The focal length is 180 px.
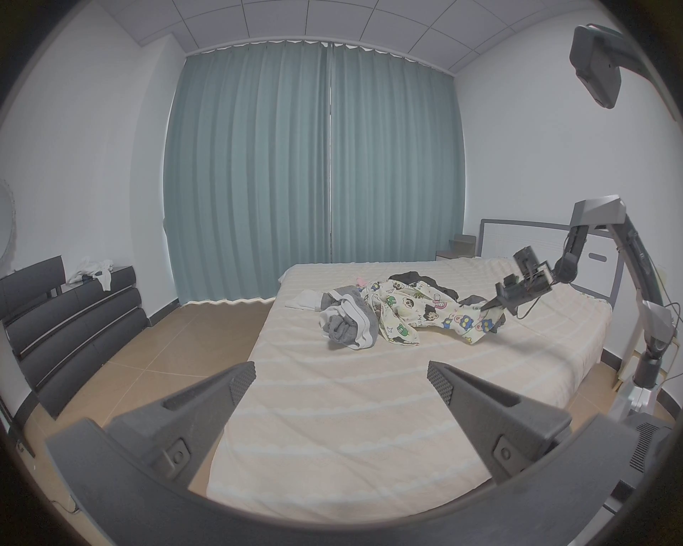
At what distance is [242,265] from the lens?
168.4 centimetres

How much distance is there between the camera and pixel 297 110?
136.6 cm

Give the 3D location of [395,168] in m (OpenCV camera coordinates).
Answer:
(0.554, -1.068, 1.693)

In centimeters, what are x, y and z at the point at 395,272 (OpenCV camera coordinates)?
(37.8, -0.3, 124.2)

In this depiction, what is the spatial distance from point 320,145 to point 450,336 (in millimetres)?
1783

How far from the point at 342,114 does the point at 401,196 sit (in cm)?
101.5

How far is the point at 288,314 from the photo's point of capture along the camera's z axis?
66.1 cm

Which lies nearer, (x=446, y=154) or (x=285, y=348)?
(x=285, y=348)

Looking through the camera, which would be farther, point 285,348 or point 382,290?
point 382,290

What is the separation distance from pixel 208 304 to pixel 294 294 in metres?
1.473

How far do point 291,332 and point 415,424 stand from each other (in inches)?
16.50

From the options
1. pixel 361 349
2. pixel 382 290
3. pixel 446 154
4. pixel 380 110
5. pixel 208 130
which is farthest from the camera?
pixel 446 154

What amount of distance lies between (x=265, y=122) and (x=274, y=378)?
1989 mm

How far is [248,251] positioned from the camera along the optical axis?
1657mm

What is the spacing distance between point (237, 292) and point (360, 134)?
2.020 meters

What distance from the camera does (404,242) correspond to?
6.323ft

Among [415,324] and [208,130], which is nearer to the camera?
[415,324]

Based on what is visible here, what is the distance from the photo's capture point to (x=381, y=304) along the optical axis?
580mm

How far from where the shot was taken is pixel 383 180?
5.602ft

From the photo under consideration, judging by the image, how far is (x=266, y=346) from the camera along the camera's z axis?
472mm

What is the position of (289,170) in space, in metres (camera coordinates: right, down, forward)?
(-0.467, -0.940, 1.519)

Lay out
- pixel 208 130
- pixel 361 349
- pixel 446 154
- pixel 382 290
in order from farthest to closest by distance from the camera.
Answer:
pixel 446 154, pixel 208 130, pixel 382 290, pixel 361 349

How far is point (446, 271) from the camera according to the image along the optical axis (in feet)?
4.176
